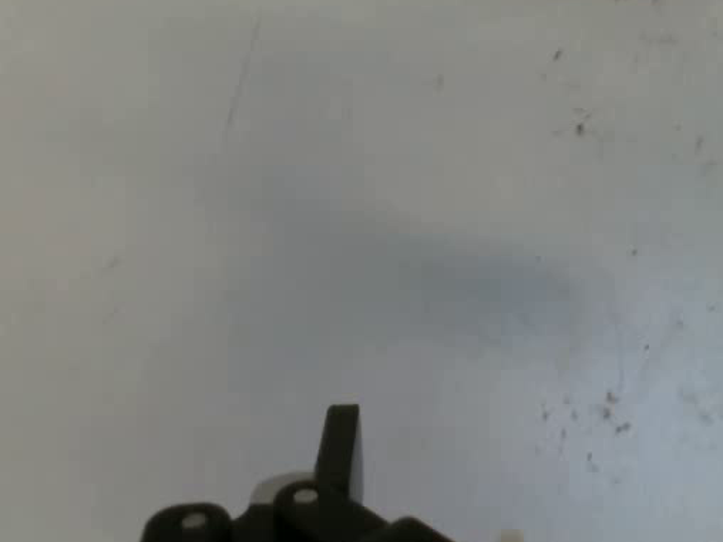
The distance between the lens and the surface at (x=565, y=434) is 0.325 meters.
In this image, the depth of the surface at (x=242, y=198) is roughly 0.368 meters.
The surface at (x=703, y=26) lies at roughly 0.373 meters from the camera.
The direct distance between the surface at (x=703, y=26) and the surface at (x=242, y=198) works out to 0.213 meters.
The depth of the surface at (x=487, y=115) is 0.370 meters.
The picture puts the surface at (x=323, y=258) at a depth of 0.357 meters.
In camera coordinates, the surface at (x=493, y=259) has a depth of 0.349 meters.
